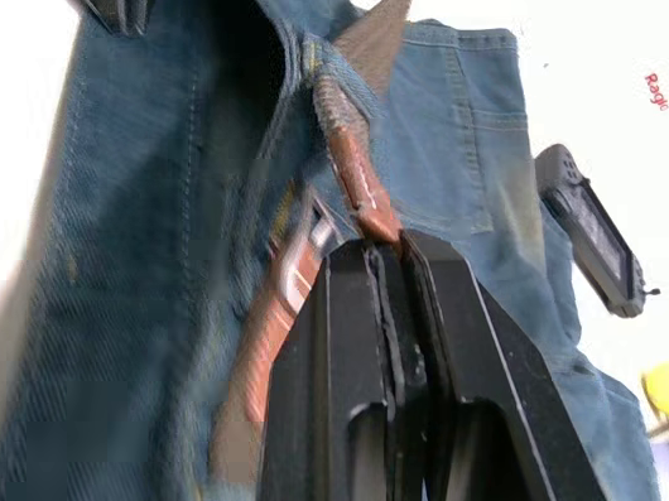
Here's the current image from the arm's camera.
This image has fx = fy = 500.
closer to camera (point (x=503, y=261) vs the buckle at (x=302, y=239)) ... The buckle at (x=302, y=239)
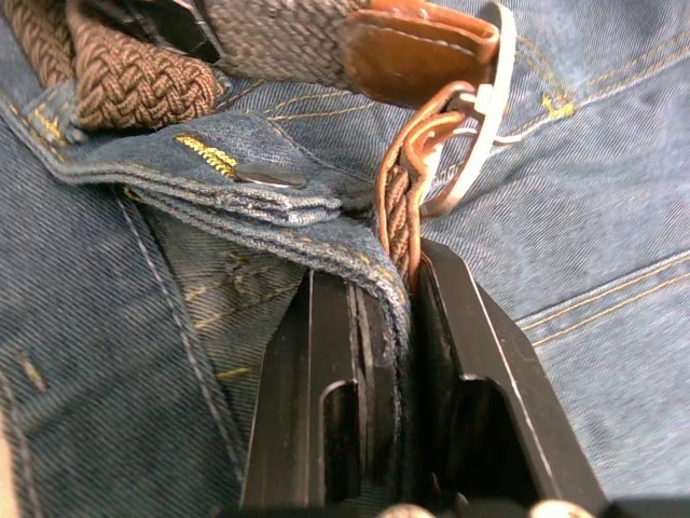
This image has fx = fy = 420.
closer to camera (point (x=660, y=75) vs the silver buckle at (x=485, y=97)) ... The silver buckle at (x=485, y=97)
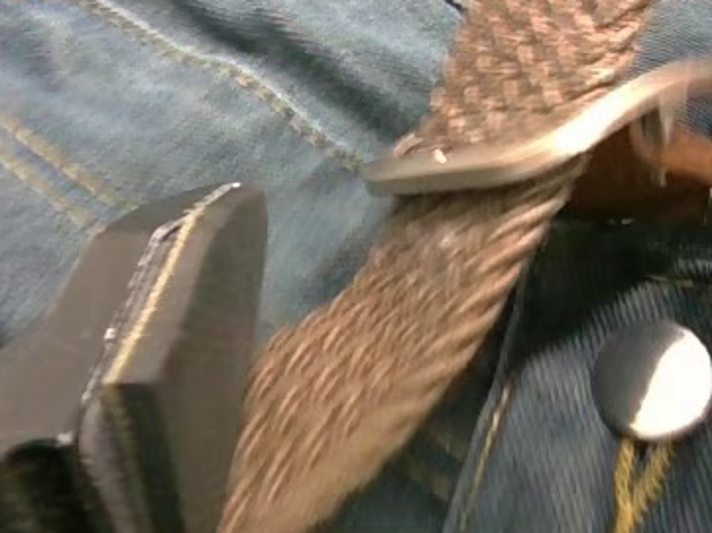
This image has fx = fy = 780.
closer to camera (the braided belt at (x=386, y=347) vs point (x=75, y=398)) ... Point (x=75, y=398)
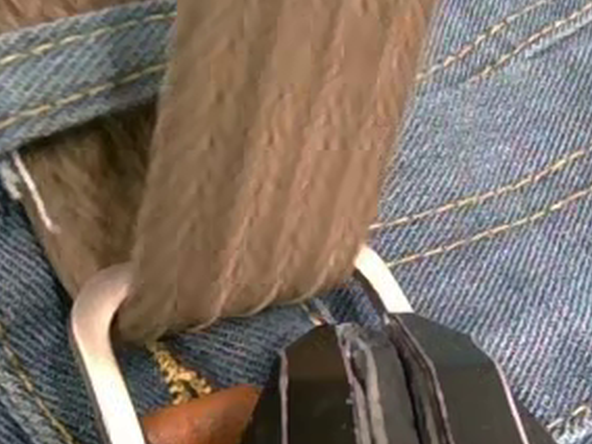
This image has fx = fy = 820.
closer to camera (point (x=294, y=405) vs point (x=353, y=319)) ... Point (x=294, y=405)
